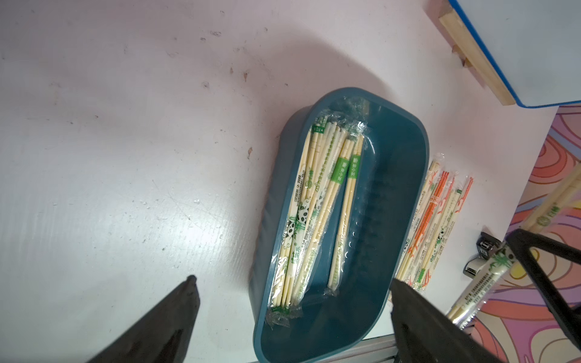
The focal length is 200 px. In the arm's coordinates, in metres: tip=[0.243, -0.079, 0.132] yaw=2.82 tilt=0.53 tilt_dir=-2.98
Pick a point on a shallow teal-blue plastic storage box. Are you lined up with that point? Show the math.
Shallow teal-blue plastic storage box: at (336, 322)
Where the gripper would land: (235, 207)
Error right in the picture ≈ 0.105 m
Error up in the picture ≈ -0.148 m
Picture right, in the arm's axes = (cos(yaw), sin(yaw)) = (cos(2.82), sin(2.82)) = (-0.949, 0.316)
Picture up, in the arm's axes = (-sin(yaw), cos(yaw)) = (-0.316, -0.949)
Move = error right * picture right + error up * picture up = 0.105 * (-0.949, 0.316) + (-0.148) * (-0.316, -0.949) = (-0.053, 0.174) m
Target = tip + move = (0.243, -0.079) + (-0.053, 0.174) = (0.190, 0.095) m
Length of the move = sqrt((-0.053)^2 + 0.174^2) = 0.182 m
Lined up (within 0.02 m)? 0.182 >= 0.02, so no
